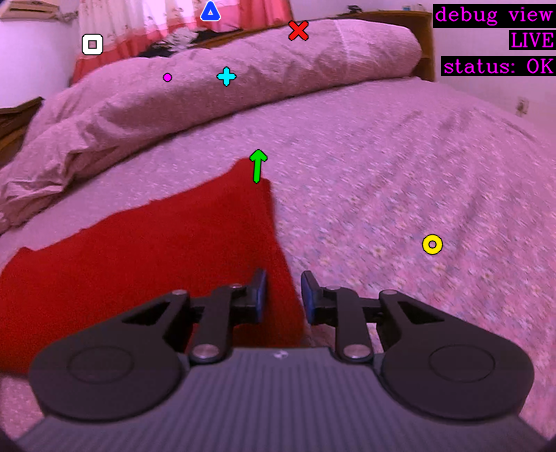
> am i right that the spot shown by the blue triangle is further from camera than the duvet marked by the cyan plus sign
Yes
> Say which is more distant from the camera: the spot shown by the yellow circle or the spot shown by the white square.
The spot shown by the white square
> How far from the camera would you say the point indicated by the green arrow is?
Approx. 37.9 centimetres
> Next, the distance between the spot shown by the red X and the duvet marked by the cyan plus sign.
Approx. 29.9 centimetres
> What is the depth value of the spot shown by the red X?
Approx. 61.1 centimetres
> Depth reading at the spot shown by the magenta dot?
Approx. 50.2 centimetres
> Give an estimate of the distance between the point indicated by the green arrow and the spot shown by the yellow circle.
Approx. 28.1 centimetres
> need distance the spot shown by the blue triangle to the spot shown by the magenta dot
Approx. 223.2 centimetres
